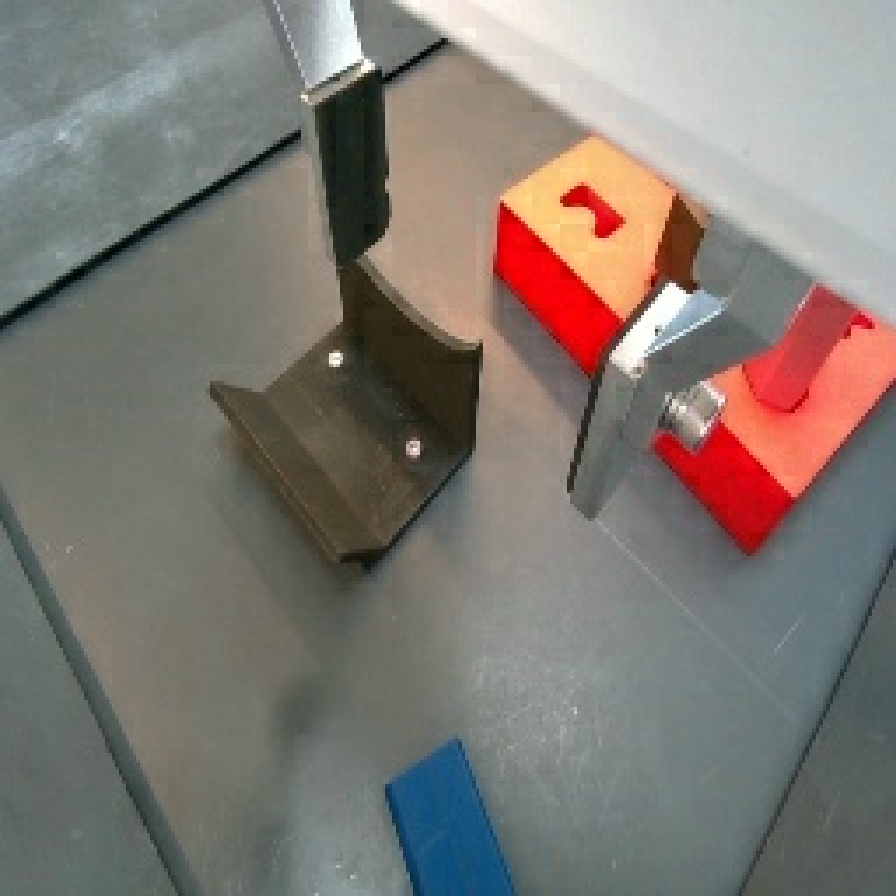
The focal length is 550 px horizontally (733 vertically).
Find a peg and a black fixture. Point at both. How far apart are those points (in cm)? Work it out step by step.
Peg: at (449, 824), depth ≈ 24.1 cm
Black fixture: at (355, 439), depth ≈ 34.0 cm
Difference across the image ≈ 14.1 cm
Depth difference = 34.0 - 24.1 = 9.9 cm
Straight-line distance = √(difference across the image² + depth difference²) = √(14.1² + 9.9²) = 17.2 cm
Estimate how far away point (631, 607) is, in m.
0.30
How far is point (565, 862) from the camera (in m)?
0.25
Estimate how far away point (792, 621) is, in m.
0.30
